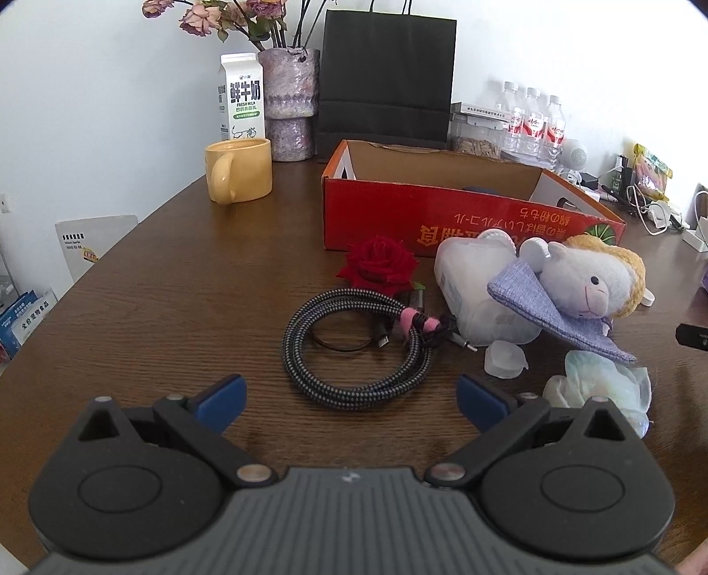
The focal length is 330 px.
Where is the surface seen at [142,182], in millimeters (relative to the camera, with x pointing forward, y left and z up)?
(743, 579, 313)

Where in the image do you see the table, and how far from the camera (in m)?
(168, 300), 0.239 m

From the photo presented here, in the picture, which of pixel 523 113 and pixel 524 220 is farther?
pixel 523 113

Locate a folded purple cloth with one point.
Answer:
[544,305]

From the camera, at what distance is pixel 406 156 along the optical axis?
0.458 m

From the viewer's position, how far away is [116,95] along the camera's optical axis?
59.2 centimetres

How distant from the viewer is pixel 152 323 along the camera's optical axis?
0.217 m

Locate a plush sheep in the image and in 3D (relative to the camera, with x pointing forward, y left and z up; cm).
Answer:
(584, 278), at (18.3, -15.7, 1.1)

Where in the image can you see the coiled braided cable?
[359, 345]

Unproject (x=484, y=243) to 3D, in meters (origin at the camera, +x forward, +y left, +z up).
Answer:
(0.238, -0.102, 0.040)

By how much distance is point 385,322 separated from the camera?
210 millimetres

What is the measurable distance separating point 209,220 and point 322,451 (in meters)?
0.323

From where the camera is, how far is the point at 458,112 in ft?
1.704

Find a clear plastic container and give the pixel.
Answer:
(465, 283)

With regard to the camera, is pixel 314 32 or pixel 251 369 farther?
pixel 314 32

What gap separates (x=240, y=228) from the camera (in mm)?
349

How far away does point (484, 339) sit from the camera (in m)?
0.206

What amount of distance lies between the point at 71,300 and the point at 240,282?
0.585 ft

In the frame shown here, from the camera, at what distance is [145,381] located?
0.566 ft

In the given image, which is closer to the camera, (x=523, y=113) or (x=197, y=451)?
(x=197, y=451)

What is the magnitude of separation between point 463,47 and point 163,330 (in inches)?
30.62

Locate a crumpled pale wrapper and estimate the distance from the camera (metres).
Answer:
(598, 385), 0.115 metres

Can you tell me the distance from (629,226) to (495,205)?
1.673 ft
